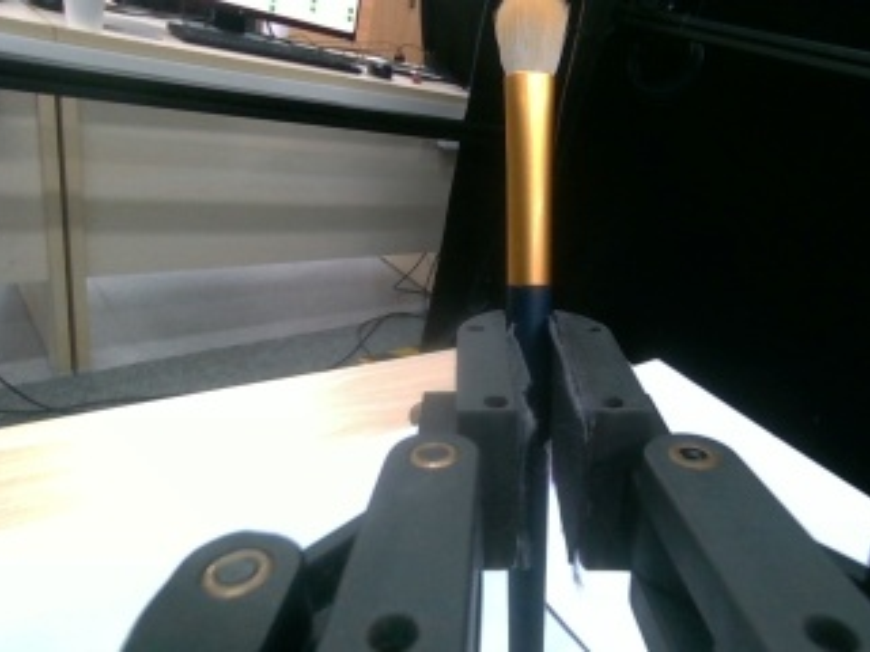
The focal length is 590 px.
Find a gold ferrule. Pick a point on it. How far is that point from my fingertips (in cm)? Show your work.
Where the fingertips would meet: at (524, 365), depth ≈ 11.4 cm
Gold ferrule: at (534, 224), depth ≈ 9.9 cm
Ahead = object depth - fingertip depth = 9.9 - 11.4 = -1.5 cm
Right of the fingertips ≈ 0.0 cm
Down from the fingertips ≈ -2.5 cm
Straight-line distance = √(ahead² + right² + down²) = √((-1.5)² + 0.0² + (-2.5)²) = 2.9 cm
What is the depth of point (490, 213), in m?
1.393
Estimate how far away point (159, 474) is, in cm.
32.7
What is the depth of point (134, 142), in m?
1.196
